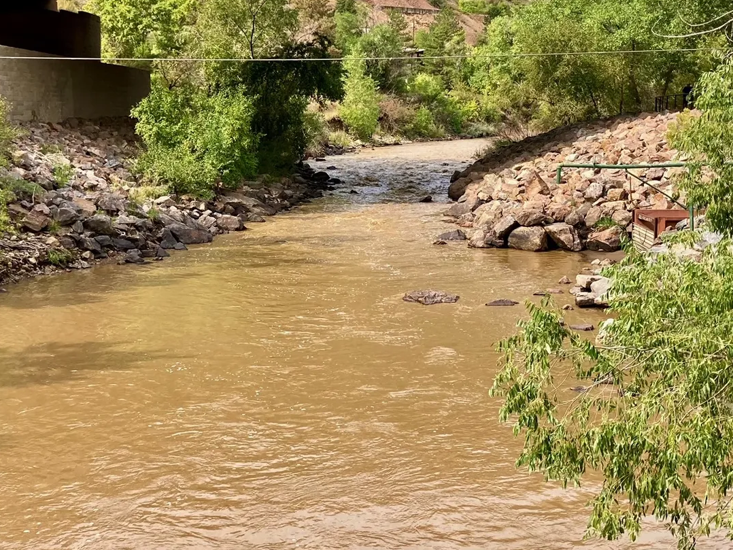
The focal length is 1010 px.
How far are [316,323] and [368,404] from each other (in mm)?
4396

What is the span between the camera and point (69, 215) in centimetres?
2354

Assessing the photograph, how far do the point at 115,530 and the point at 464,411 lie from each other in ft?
15.8

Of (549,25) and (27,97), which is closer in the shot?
(27,97)

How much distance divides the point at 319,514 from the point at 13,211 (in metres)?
15.3

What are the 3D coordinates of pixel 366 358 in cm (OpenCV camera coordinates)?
(-2, 121, 1475)

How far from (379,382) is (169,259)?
36.4ft

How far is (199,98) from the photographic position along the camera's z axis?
33.2 m

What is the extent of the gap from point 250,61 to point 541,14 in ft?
51.8

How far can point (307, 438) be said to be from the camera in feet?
37.7

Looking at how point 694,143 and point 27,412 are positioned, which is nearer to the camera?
point 694,143

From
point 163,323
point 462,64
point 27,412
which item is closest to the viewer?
point 27,412

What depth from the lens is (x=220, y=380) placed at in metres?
13.8

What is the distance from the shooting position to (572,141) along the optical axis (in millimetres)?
33175

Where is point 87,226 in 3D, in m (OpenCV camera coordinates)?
(-6.63, -1.16, 23.52)

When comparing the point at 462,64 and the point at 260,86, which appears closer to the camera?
the point at 260,86

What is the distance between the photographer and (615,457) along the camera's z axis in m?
6.30

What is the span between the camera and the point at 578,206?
25952mm

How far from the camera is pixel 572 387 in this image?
1286cm

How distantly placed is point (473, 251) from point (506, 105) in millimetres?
19861

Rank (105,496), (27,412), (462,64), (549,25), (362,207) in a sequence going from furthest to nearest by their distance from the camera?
(462,64) → (549,25) → (362,207) → (27,412) → (105,496)

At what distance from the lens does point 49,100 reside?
29748 millimetres

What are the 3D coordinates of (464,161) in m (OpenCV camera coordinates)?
(4.75, -5.58, 49.30)
